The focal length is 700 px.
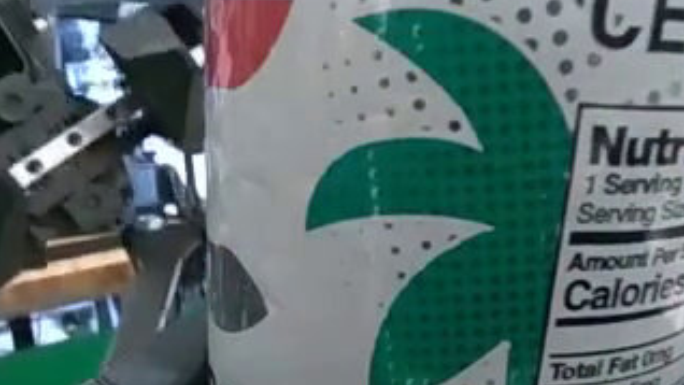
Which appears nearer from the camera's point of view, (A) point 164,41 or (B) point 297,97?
(B) point 297,97

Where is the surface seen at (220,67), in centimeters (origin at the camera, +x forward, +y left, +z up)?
(6.3, 1.1, 1.1)

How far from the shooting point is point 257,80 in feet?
0.191

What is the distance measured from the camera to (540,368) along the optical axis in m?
0.058

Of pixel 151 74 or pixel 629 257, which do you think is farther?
pixel 151 74

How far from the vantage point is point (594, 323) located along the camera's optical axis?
0.190 feet

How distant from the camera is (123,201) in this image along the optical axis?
0.320 meters

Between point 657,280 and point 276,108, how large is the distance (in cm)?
3.6

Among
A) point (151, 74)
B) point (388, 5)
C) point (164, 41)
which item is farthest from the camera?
point (164, 41)

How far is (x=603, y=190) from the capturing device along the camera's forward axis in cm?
5.5

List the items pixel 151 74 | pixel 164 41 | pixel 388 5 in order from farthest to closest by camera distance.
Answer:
pixel 164 41 > pixel 151 74 > pixel 388 5

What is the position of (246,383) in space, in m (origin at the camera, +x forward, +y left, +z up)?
(0.065, 0.009, -0.018)

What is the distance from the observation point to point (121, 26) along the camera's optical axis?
1.000 ft

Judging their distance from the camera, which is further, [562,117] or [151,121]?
[151,121]

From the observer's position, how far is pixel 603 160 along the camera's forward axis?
0.179ft

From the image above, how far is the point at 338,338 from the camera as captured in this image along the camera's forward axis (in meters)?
0.059

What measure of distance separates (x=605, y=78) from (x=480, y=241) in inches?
0.62

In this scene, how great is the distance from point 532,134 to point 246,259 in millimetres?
27

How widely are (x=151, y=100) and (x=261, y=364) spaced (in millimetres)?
244

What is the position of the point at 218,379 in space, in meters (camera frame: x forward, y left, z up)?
(0.072, 0.013, -0.019)

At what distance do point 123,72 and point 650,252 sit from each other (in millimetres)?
272

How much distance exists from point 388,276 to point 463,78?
1.7 centimetres

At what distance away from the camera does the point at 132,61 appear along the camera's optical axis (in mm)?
286
